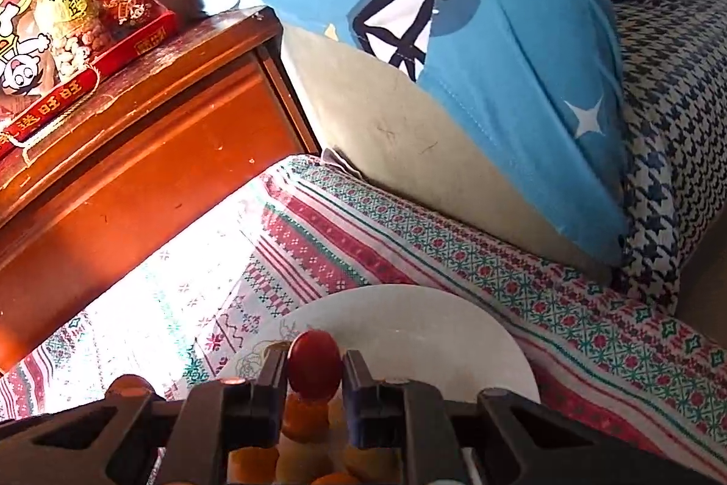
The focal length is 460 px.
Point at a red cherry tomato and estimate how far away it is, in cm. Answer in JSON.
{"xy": [316, 368], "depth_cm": 13.2}
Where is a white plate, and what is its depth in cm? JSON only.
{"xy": [410, 332], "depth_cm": 25.8}
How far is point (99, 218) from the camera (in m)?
0.400
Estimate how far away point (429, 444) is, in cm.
7.0
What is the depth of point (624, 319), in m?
0.198
